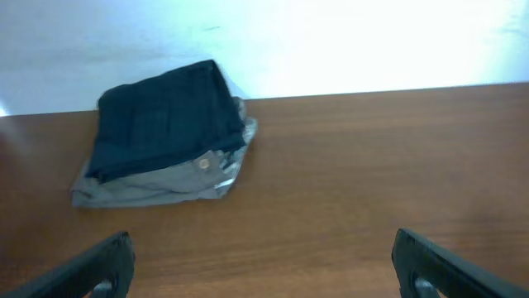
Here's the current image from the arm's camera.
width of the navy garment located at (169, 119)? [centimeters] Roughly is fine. 24cm.
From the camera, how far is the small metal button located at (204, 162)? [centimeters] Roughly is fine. 41cm.
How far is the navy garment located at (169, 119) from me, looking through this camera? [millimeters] 476mm.
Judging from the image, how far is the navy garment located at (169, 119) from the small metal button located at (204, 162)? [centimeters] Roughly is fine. 13cm.
